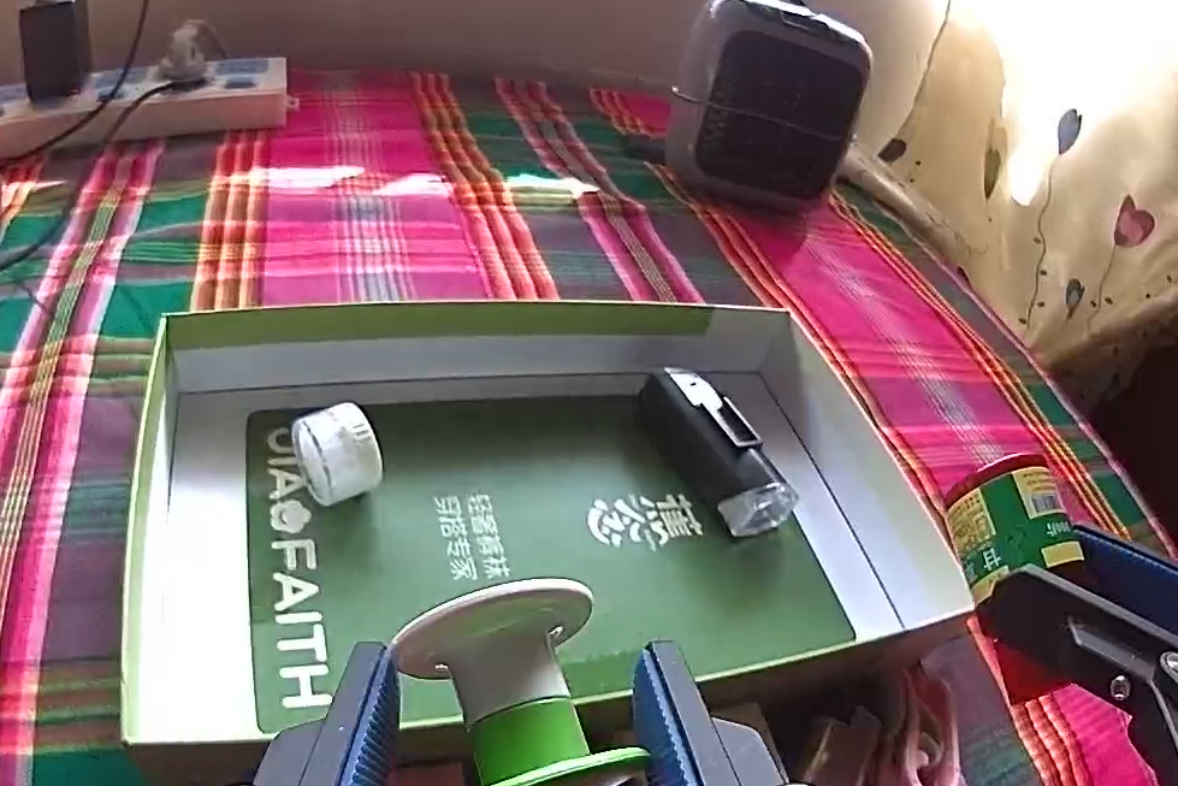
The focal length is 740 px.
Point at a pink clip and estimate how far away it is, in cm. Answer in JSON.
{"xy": [923, 750], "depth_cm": 18.4}
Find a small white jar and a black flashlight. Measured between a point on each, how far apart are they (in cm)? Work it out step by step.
Small white jar: at (339, 451), depth ~ 20.6 cm
Black flashlight: at (712, 449), depth ~ 24.1 cm
Offset in the image plane ~ 11.6 cm
Depth offset = 24.1 - 20.6 = 3.5 cm
Total distance = sqrt(offset in the image plane**2 + depth offset**2) = sqrt(11.6**2 + 3.5**2) = 12.1 cm
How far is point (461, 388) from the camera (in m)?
0.264
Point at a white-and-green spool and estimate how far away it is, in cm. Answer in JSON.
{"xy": [514, 702], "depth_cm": 10.5}
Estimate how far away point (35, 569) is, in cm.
18.7
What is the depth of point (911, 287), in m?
0.417
